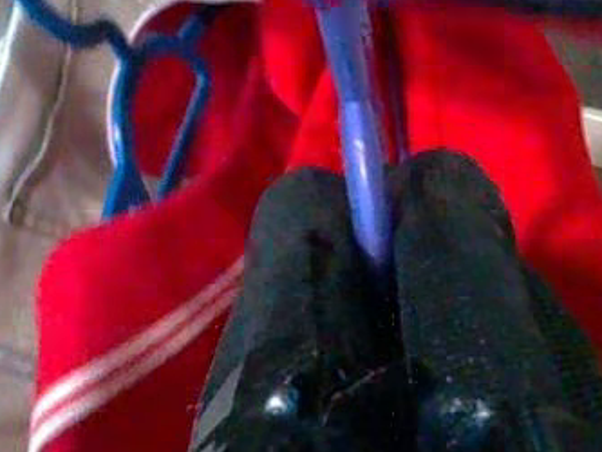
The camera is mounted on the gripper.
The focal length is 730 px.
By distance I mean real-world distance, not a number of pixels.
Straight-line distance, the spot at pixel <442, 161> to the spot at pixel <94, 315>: 8cm.
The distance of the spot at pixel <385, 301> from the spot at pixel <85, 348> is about 8cm.
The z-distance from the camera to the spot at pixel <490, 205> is 8cm.
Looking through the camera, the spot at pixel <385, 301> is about 7cm away.
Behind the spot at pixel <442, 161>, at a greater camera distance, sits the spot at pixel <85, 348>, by 5cm.
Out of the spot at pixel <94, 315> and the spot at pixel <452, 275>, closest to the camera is the spot at pixel <452, 275>.
